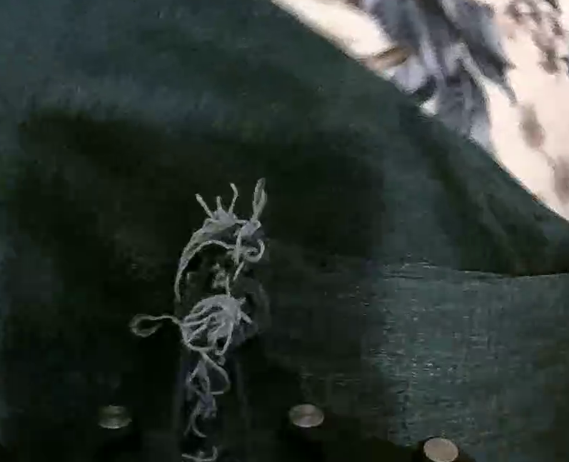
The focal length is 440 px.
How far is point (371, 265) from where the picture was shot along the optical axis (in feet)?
0.435

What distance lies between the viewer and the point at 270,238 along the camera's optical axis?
12.4cm

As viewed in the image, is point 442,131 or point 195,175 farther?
point 442,131

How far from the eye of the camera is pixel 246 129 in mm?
125

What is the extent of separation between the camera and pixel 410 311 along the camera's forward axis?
0.134 m

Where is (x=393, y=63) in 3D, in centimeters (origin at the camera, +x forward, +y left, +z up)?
(15.9, -4.5, 6.5)

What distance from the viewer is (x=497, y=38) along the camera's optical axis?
18.7cm

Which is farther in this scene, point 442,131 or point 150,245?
point 442,131

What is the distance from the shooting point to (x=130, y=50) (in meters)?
0.116

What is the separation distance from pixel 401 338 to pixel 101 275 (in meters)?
0.092

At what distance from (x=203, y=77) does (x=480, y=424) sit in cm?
15.0

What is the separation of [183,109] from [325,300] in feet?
0.227

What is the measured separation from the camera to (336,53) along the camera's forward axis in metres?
0.141

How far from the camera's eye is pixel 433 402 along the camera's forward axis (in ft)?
0.425

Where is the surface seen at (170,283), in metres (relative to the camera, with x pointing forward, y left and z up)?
(0.112, 0.030, -0.014)

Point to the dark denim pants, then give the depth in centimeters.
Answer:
(73,190), 10.6 centimeters

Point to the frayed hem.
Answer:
(215,304)

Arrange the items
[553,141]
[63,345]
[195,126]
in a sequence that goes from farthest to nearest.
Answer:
[553,141] > [195,126] > [63,345]

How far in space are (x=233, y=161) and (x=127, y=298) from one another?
0.049 m
